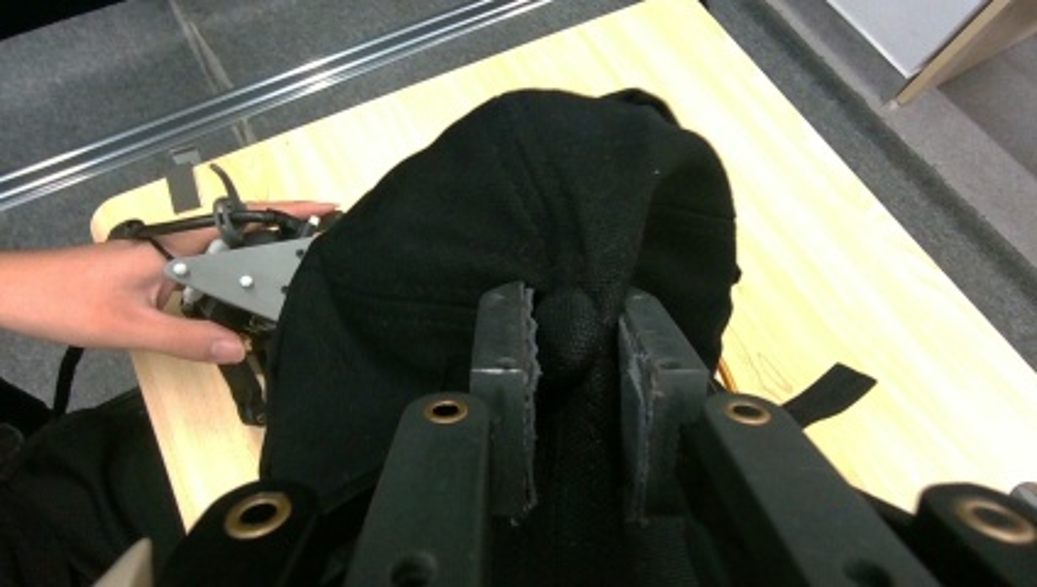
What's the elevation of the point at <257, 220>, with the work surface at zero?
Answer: 12.2cm
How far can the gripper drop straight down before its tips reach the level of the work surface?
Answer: 27.7cm
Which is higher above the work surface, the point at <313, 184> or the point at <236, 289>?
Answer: the point at <236, 289>
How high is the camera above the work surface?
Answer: 38.3cm
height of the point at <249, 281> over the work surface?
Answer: 13.9cm
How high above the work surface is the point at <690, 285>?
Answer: 23.7cm
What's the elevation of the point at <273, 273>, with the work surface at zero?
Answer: 13.2cm
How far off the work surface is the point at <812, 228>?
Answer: 0.0cm
